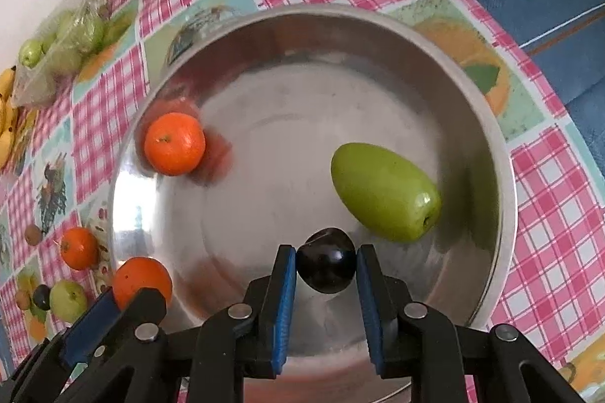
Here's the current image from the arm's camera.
Which horizontal direction in the frame leads the green fruit located at 386,192 to the metal bowl located at 284,85?
left
In the frame, which way do you look from the green fruit located at 386,192 to find the metal bowl located at 284,85: down or up?
up
Okay, so there's the green fruit located at 386,192. Is the metal bowl located at 284,85 farther from the camera than that, or closer?
farther
In the robot's view, is the green fruit located at 386,192 narrower than 5 cm? Write 1 for yes and 0 for no.
1
